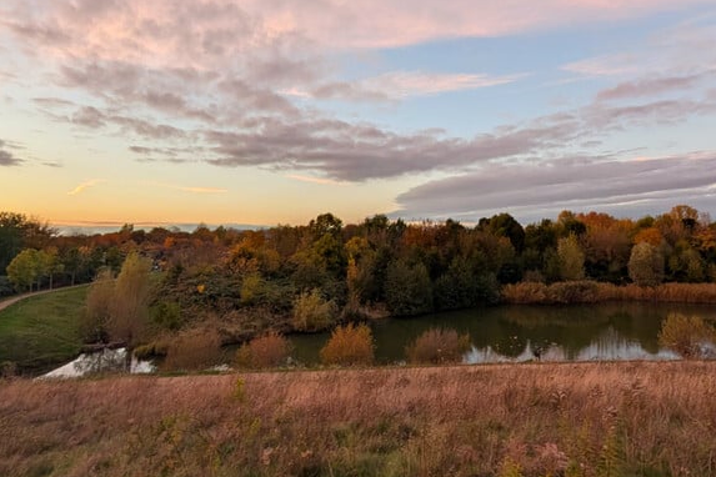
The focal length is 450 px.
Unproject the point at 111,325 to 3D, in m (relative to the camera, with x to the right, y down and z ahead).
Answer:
(-13.43, 4.88, 26.19)

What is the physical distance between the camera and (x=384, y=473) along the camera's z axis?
4246 mm

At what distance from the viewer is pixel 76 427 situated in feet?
24.5

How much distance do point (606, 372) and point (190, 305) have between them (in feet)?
97.7

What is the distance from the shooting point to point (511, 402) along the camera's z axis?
635 centimetres

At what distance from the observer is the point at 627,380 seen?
25.8 ft

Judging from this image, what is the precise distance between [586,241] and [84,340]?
1905 inches

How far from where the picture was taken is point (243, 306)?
111ft

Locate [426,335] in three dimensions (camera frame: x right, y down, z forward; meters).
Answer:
(3.35, 4.64, 21.21)

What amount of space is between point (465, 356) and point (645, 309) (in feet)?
73.6

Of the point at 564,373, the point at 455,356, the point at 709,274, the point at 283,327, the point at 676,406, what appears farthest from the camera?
the point at 709,274

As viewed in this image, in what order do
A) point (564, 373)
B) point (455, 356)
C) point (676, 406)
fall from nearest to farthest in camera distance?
point (676, 406) < point (564, 373) < point (455, 356)

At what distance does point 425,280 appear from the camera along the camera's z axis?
121 feet

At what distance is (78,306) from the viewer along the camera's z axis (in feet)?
108

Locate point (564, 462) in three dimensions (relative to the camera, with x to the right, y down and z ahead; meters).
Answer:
(1.74, 1.89, 3.66)

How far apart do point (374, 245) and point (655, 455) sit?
37.5 meters

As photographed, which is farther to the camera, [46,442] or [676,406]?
[46,442]

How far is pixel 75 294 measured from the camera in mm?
37354

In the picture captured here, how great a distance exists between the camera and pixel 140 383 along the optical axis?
39.4 feet

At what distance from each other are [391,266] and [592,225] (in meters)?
40.0

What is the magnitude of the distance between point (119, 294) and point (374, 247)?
20.5m

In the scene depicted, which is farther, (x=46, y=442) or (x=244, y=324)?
(x=244, y=324)

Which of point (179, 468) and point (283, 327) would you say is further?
point (283, 327)
